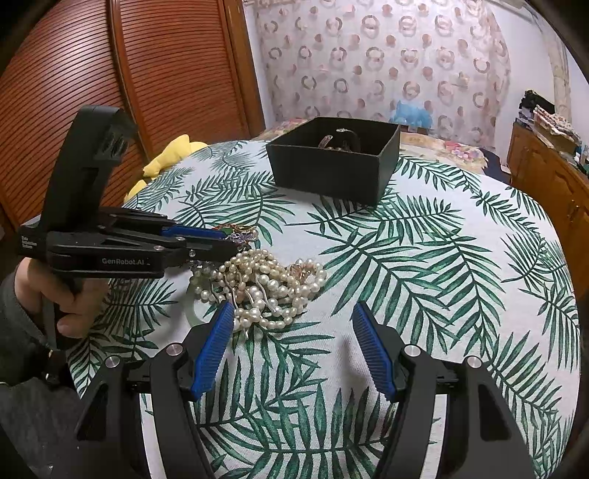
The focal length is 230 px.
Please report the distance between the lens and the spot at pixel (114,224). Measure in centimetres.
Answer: 13.9
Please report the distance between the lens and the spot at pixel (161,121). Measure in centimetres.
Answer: 79.2
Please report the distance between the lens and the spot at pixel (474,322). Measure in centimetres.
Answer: 11.7
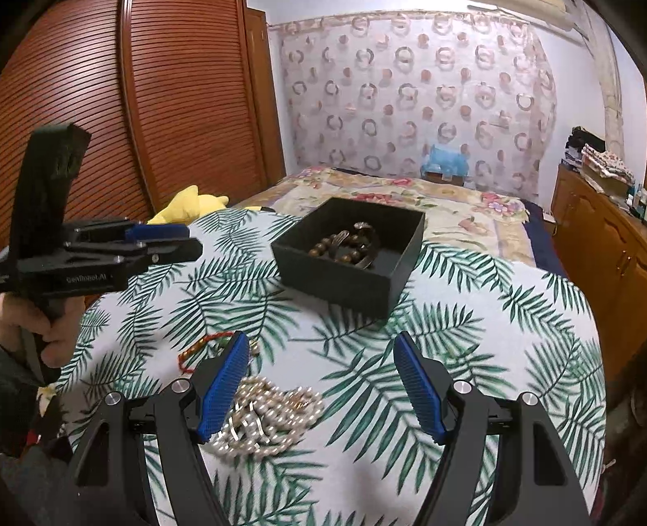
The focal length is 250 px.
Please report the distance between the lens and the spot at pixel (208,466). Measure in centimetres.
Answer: 12.8
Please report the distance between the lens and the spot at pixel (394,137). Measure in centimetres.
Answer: 180.7
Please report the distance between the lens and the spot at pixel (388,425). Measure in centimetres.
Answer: 15.1
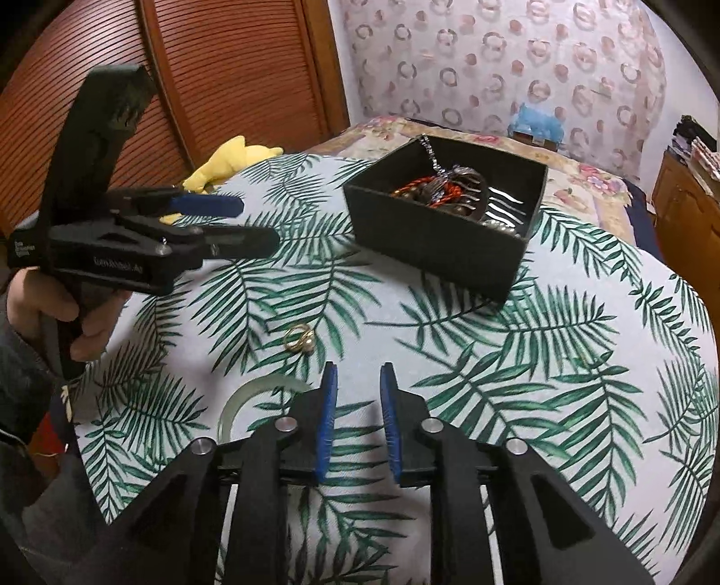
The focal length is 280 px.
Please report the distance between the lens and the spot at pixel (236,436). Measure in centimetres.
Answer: 14.2
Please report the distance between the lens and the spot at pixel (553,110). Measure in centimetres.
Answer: 111.3
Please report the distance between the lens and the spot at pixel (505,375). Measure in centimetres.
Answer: 14.0
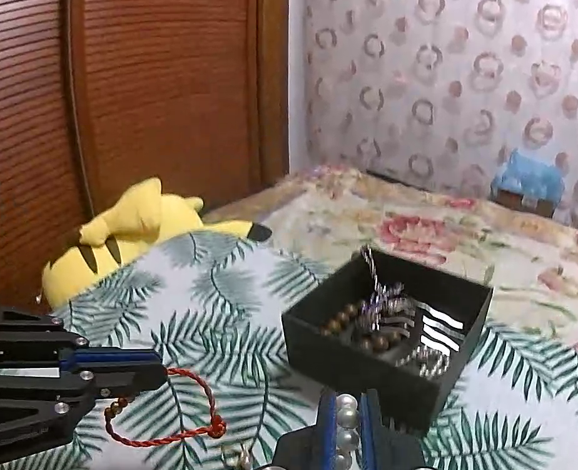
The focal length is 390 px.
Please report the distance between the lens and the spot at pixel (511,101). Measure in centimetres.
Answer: 166.7
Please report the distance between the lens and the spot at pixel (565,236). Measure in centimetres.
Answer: 109.0
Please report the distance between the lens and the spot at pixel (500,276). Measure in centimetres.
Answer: 90.7
